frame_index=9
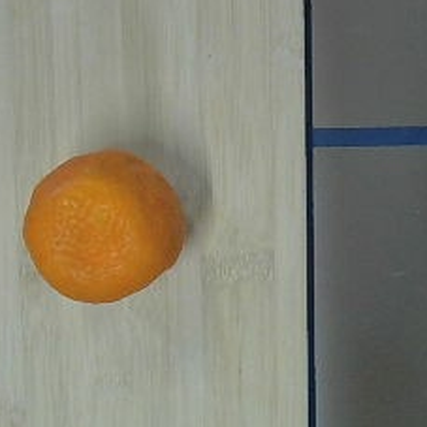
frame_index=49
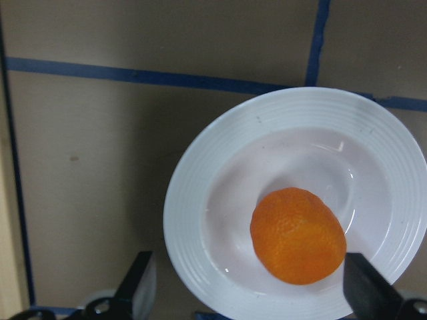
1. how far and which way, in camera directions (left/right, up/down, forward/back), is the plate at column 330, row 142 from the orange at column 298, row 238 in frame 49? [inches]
1.3 inches to the right, 2.7 inches up, 1.2 inches forward
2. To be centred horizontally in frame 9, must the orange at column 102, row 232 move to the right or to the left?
right
